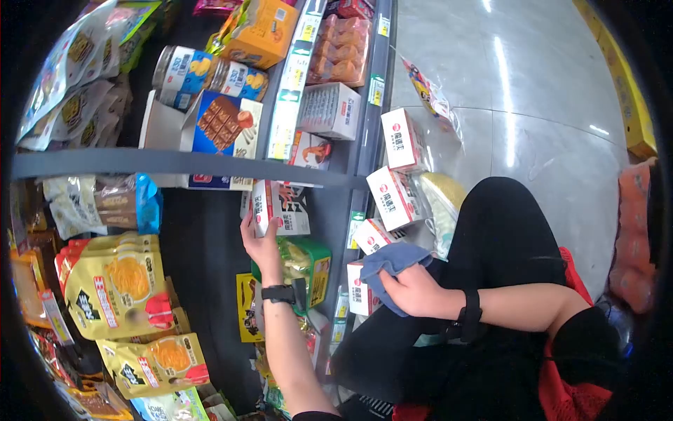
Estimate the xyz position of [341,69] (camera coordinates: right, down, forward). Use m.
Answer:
(0.014, -0.394, 0.487)

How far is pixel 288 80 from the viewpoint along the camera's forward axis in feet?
1.049

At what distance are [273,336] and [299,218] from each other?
305mm

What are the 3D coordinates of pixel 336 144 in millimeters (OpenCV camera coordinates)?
(-2, -197, 584)

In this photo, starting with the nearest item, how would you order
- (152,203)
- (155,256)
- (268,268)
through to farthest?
(152,203) < (155,256) < (268,268)

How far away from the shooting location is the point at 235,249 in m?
0.714

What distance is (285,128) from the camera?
0.334 meters

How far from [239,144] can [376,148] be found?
0.358 metres

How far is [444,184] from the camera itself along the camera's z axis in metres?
0.438

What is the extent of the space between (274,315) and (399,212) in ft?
1.092

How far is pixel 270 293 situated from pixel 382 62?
670 mm

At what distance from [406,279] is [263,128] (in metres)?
0.342

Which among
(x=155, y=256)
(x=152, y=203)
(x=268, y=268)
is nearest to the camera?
(x=152, y=203)

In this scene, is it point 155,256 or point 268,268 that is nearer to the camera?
point 155,256

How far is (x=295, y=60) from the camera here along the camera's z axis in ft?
1.028

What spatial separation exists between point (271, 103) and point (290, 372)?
49.2 cm

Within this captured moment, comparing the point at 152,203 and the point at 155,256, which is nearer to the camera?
the point at 152,203

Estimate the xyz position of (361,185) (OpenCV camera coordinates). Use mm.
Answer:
(63, -76, 554)

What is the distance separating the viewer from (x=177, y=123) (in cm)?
33.8

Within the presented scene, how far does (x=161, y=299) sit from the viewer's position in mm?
271

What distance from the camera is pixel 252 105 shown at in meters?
0.335

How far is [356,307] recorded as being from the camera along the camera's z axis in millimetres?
524

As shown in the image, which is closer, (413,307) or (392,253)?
(413,307)
